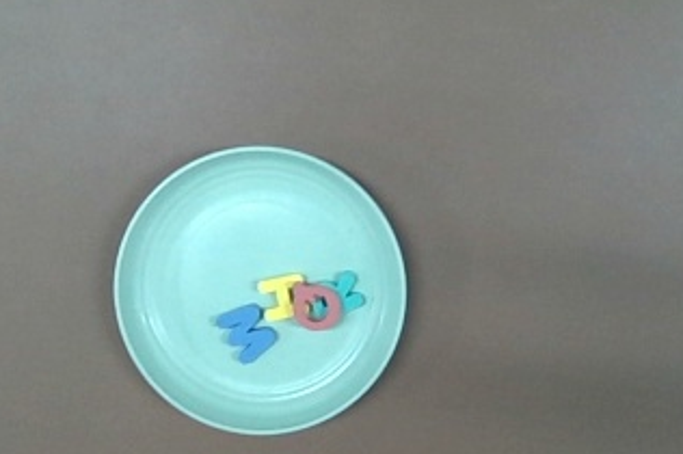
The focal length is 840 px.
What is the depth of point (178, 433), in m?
0.613
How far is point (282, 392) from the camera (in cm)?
59.7
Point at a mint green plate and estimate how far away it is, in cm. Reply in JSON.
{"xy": [245, 215], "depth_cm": 58.6}
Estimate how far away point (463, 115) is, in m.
0.575
